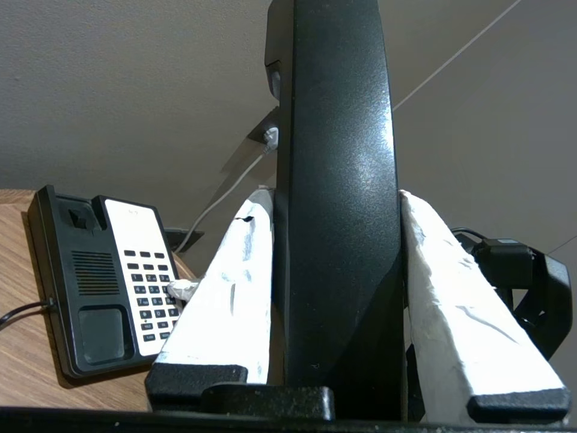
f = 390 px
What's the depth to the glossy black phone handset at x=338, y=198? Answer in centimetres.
10.6 cm
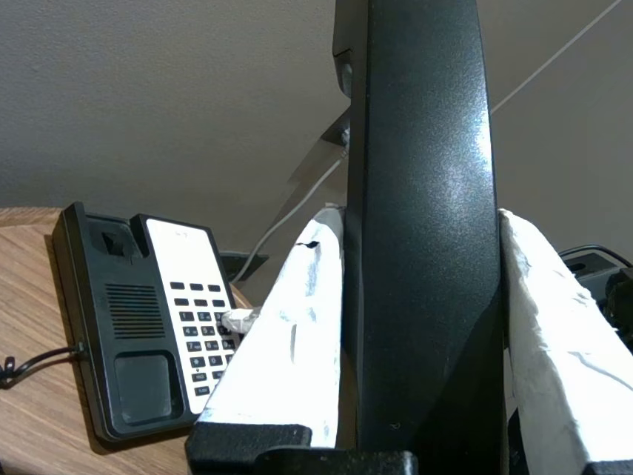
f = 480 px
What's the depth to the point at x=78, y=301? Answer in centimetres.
42.8 cm
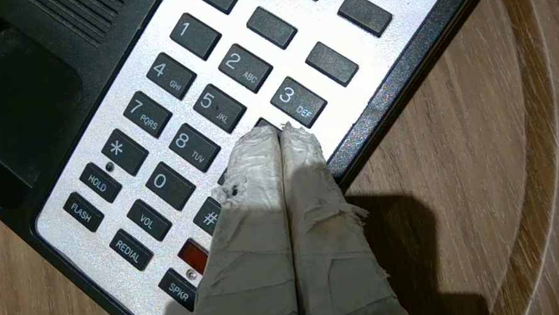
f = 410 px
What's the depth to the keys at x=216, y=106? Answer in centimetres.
12.6 cm
